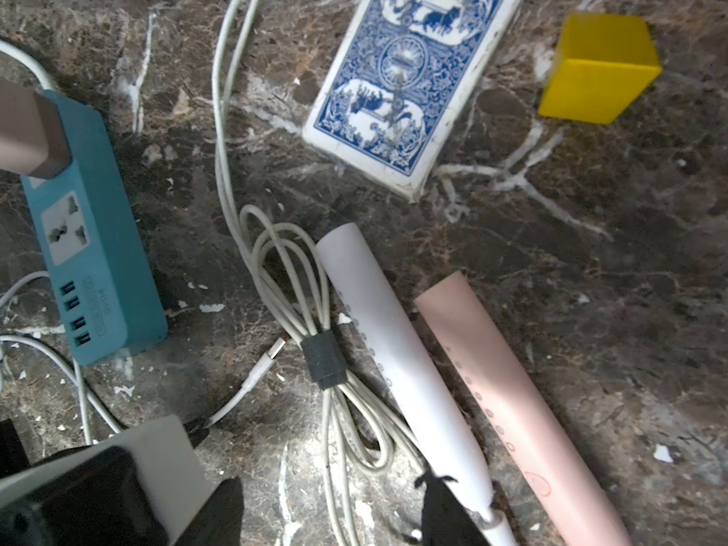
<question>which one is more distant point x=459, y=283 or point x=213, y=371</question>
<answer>Point x=213, y=371</answer>
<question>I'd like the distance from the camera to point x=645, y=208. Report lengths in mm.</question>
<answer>162 mm</answer>
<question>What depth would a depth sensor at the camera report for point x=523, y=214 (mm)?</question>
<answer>172 mm</answer>
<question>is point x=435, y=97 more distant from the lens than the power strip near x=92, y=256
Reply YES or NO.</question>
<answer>NO</answer>
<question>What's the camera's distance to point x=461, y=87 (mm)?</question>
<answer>161 mm</answer>
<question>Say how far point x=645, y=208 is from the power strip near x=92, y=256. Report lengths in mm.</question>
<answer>283 mm</answer>
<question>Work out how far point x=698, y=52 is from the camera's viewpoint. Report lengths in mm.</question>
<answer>160 mm</answer>
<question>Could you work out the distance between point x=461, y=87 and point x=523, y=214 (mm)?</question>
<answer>60 mm</answer>
